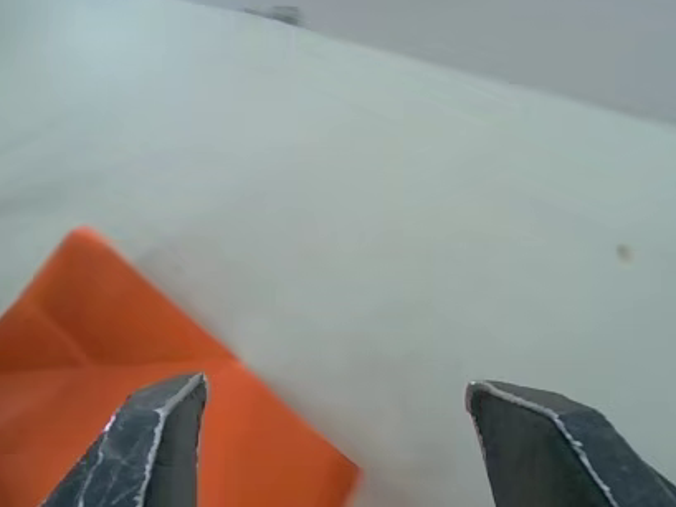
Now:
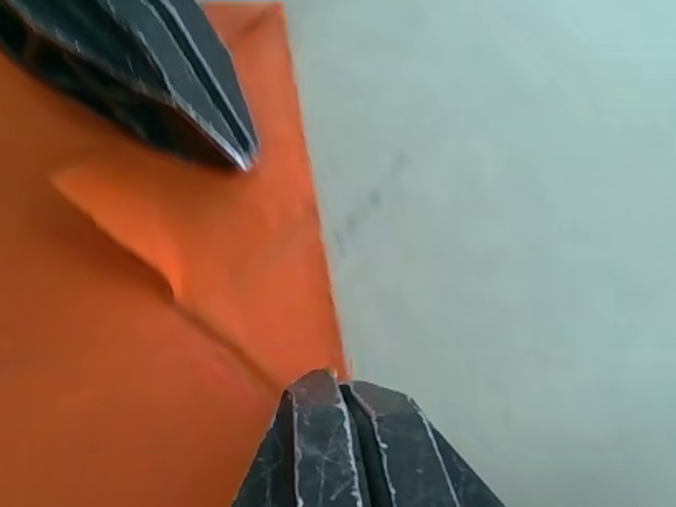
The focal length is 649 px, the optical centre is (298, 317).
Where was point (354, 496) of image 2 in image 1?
on the gripper
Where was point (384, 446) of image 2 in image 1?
on the gripper
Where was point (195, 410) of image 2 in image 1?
out of view
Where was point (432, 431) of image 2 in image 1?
on the gripper
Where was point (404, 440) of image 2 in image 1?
on the gripper
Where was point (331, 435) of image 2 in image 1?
on the gripper
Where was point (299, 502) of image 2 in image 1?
on the gripper
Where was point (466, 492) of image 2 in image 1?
on the gripper
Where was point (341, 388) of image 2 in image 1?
on the gripper
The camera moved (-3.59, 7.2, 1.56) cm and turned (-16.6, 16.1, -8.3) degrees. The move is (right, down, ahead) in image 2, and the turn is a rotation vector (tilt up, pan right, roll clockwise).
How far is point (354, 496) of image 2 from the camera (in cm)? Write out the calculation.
Match in image 1: it moves with the camera, so can't triangulate
Depth by eye ≈ 6.5 cm
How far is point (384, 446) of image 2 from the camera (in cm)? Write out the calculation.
Match in image 1: it moves with the camera, so can't triangulate
Depth by eye ≈ 7.2 cm
